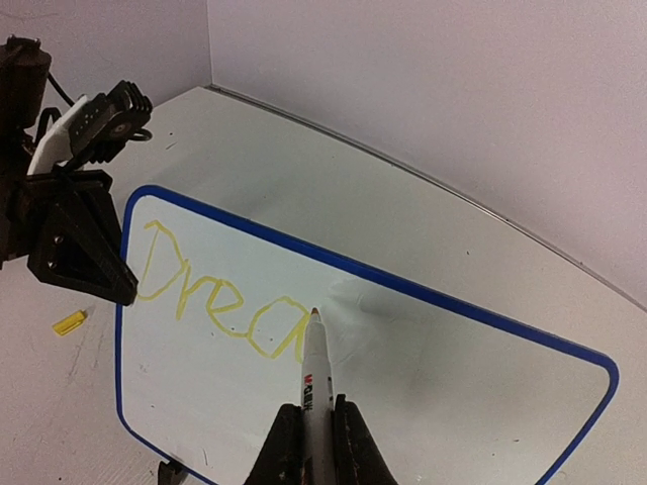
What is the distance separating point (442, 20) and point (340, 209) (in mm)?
305

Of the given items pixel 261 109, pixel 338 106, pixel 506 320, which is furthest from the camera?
pixel 261 109

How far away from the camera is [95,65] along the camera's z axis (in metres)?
0.483

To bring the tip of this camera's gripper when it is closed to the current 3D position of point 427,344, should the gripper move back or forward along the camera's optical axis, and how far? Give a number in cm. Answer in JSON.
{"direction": "forward", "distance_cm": 6.1}

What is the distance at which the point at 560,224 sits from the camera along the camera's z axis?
0.455 meters

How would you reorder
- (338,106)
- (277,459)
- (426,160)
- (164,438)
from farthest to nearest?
(338,106)
(426,160)
(164,438)
(277,459)

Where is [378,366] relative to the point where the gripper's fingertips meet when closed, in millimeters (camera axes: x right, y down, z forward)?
(29, 9, 70)

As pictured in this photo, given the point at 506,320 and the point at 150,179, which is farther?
the point at 150,179

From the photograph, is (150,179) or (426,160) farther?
(426,160)

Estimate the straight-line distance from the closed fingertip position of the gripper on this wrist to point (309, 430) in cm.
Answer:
1.5

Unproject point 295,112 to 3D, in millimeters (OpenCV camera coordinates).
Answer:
(-39, -261, 658)

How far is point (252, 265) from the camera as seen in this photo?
0.171m

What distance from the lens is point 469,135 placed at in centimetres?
47.4

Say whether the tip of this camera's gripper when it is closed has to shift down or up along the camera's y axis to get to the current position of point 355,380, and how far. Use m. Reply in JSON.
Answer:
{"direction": "down", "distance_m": 0.019}

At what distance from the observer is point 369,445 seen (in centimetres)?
6.9

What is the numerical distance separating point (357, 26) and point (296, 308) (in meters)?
0.482

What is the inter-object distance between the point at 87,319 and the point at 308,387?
0.341m

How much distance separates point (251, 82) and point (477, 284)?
0.587 m

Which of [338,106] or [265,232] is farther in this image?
[338,106]

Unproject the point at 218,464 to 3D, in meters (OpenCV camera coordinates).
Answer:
(-0.071, 0.163, 0.216)

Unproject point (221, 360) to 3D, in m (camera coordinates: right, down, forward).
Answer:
(-0.054, 0.067, 0.190)

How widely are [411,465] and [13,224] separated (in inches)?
11.11

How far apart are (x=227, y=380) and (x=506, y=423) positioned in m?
0.162

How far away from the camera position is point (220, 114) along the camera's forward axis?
0.621 m

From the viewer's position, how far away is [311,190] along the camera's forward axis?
19.33 inches

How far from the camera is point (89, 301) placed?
13.41 inches

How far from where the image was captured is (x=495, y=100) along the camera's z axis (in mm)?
415
